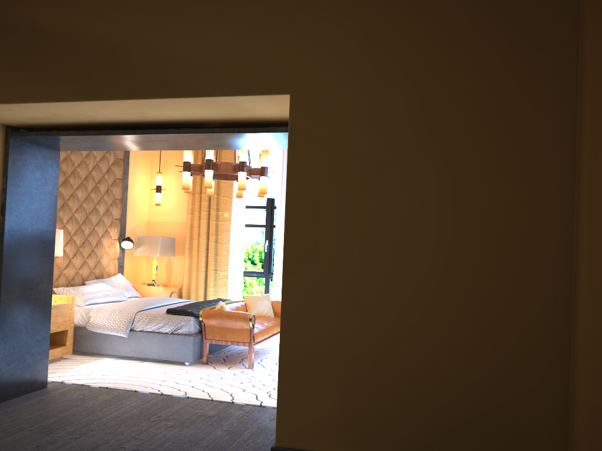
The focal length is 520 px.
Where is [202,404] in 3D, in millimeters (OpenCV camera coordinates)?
(-813, 1392, 4302)

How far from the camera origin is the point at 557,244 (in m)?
2.63

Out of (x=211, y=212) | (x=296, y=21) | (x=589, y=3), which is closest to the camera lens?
(x=589, y=3)

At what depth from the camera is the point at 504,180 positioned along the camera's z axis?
106 inches

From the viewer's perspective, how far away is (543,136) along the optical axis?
2.66 metres

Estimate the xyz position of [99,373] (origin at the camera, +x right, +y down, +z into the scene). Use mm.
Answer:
(-1991, 1356, 5139)

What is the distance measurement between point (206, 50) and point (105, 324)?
3.73m

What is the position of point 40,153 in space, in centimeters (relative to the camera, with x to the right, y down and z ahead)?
(-222, -71, 446)

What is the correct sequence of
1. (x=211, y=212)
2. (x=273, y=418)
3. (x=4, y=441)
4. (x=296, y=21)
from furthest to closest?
(x=211, y=212) → (x=273, y=418) → (x=4, y=441) → (x=296, y=21)

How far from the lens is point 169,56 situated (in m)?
3.19

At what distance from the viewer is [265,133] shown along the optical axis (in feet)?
11.8

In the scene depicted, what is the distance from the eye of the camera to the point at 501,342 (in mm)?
2671

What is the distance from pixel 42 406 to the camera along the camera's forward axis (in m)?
4.09

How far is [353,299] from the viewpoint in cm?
286

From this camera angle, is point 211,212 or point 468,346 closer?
point 468,346

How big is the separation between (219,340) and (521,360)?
369 centimetres

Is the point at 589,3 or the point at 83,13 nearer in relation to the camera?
the point at 589,3

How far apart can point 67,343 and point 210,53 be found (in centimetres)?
397

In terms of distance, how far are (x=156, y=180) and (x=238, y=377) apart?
4.15 meters

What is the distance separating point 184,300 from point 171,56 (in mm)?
4434

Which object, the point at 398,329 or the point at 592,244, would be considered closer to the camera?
the point at 592,244

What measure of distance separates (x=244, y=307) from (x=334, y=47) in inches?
175

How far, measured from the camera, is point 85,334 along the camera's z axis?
5911mm
